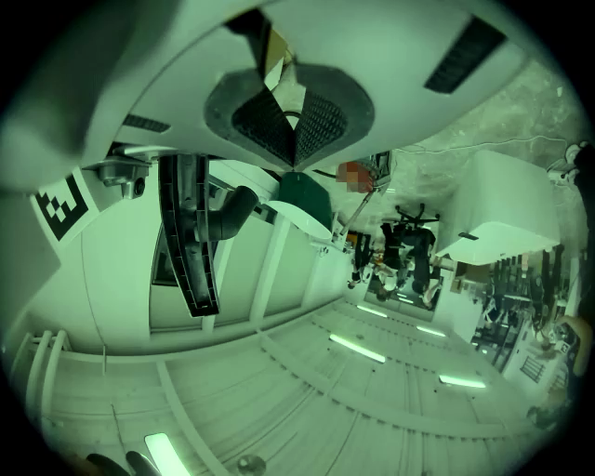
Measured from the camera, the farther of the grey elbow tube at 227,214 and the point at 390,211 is the point at 390,211.
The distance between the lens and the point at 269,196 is 198 centimetres.
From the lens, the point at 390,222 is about 239 centimetres away.
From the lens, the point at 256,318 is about 232 centimetres away.
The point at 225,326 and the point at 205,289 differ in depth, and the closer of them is the point at 205,289.
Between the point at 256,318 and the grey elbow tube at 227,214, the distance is 267 centimetres.
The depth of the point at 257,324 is 235 centimetres.
